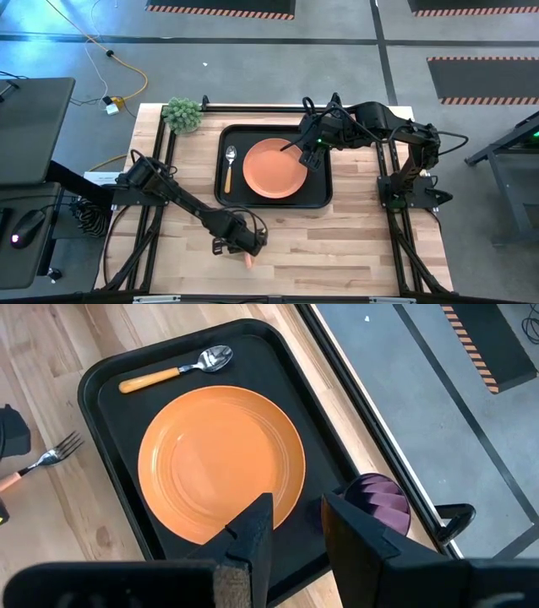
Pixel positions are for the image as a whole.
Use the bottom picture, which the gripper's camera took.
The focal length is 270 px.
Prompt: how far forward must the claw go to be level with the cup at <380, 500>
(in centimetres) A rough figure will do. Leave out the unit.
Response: 20

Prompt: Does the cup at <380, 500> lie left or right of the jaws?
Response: right

